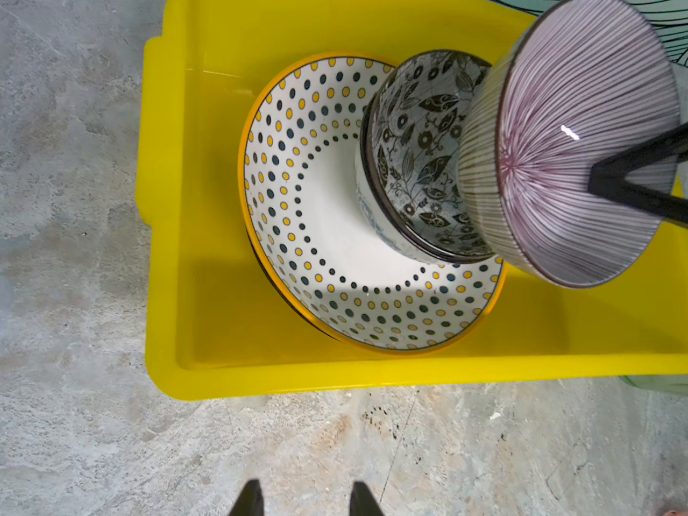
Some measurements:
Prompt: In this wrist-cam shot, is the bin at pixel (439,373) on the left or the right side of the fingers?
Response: With respect to the fingers, the bin at pixel (439,373) is located on the right.

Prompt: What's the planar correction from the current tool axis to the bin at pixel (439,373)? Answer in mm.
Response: To center the bin at pixel (439,373) on the tool axis, the gripper moves 72 mm to the right and 33 mm down.

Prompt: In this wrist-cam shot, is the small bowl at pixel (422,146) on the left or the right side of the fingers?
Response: With respect to the fingers, the small bowl at pixel (422,146) is located on the right.

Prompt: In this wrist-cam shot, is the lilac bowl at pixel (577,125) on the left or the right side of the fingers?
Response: With respect to the fingers, the lilac bowl at pixel (577,125) is located on the right.

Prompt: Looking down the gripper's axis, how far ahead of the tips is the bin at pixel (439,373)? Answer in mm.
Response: The fingertips would draw level with the bin at pixel (439,373) after a forward move of 87 mm.

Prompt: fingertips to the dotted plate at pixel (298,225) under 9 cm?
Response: No.

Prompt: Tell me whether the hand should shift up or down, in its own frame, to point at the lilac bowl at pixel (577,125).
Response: In the end effector's frame, pointing straight at the lilac bowl at pixel (577,125) requires the gripper to move up.

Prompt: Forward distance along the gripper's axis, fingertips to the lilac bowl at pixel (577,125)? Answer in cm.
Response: Along the gripper's pointing direction, the lilac bowl at pixel (577,125) lies ahead of the fingertips by 14.3 cm.

